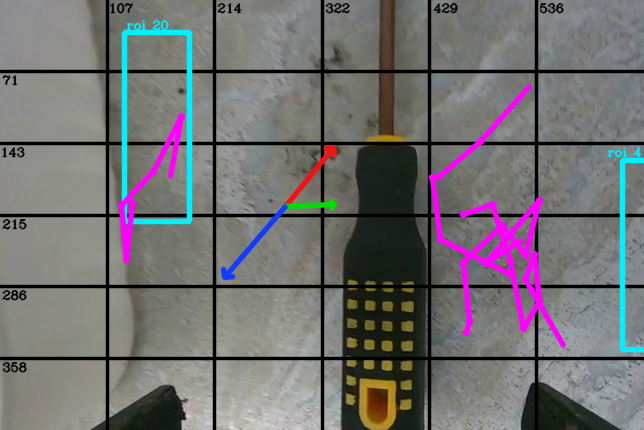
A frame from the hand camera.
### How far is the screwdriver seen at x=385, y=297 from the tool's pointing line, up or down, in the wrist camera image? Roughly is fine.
From the hand camera's perspective, the screwdriver seen at x=385, y=297 is offset from the gripper centerline by 1 centimetre up.

